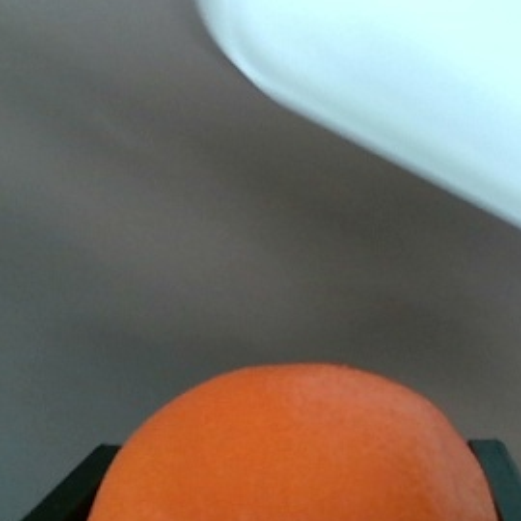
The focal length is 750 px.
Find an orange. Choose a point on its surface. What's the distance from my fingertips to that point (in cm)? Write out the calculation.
Where the fingertips would meet: pixel (299, 468), depth ≈ 16.4 cm
Orange: pixel (294, 500), depth ≈ 9.8 cm
Ahead = object depth - fingertip depth = 9.8 - 16.4 = -6.6 cm
Right of the fingertips ≈ 0.4 cm
Down from the fingertips ≈ -2.1 cm
Total distance = √(ahead² + right² + down²) = √((-6.6)² + 0.4² + (-2.1)²) = 6.9 cm
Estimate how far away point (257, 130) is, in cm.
23.3
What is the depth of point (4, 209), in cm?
23.9
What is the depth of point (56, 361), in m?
0.257
